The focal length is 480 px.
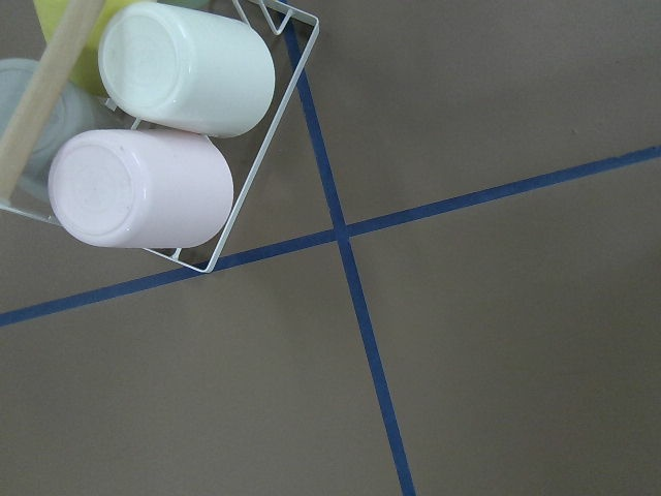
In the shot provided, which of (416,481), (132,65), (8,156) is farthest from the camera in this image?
(416,481)

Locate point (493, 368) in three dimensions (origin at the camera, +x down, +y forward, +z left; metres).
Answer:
(0.093, 0.382, -0.129)

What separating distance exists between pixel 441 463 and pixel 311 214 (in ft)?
0.730

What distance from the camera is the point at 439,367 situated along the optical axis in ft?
1.255

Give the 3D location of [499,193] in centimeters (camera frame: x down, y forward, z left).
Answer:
(-4.7, 39.2, -13.7)

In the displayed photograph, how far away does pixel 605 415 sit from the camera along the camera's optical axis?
1.238 feet

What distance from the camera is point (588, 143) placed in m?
0.394

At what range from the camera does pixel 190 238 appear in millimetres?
284

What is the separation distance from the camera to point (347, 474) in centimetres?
37.7

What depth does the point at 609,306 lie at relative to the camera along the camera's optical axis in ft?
1.258

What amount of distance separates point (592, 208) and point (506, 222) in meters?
0.071

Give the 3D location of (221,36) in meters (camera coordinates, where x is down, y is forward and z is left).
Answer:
(-0.116, 0.261, 0.059)

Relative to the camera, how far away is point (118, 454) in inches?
15.02

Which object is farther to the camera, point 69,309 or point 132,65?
point 69,309

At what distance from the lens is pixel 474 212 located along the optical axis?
39.1 centimetres

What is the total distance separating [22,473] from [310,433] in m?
0.233

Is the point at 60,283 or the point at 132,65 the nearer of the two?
the point at 132,65

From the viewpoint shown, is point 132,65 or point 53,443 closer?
point 132,65

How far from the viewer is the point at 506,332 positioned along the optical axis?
38.4 centimetres

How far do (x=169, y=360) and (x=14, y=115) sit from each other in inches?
8.80

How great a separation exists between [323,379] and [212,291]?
11.4 centimetres

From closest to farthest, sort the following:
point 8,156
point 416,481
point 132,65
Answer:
1. point 8,156
2. point 132,65
3. point 416,481

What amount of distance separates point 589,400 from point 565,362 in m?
0.035
